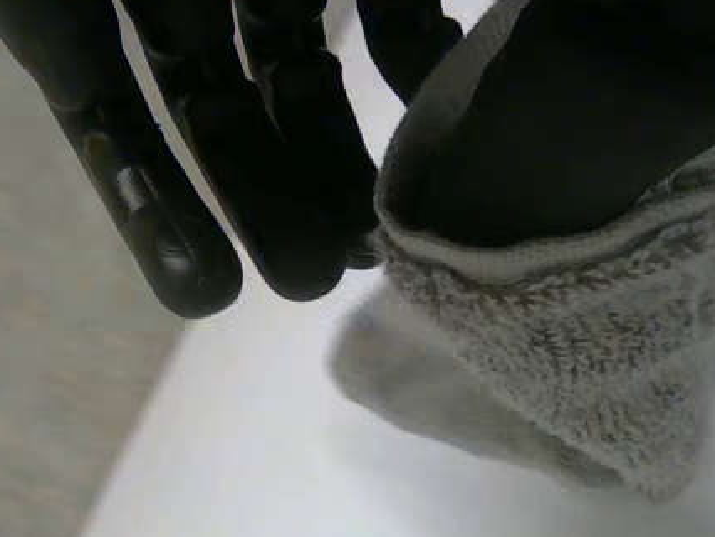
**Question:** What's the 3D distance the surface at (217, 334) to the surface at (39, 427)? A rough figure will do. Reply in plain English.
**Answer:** About 207 mm, straight-line.

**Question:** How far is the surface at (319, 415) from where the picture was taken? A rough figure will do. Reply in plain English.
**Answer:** The surface at (319, 415) sits about 453 mm away.

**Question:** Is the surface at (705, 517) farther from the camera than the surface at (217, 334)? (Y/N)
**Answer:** N

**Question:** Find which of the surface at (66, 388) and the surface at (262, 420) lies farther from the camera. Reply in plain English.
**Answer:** The surface at (66, 388) is further away.

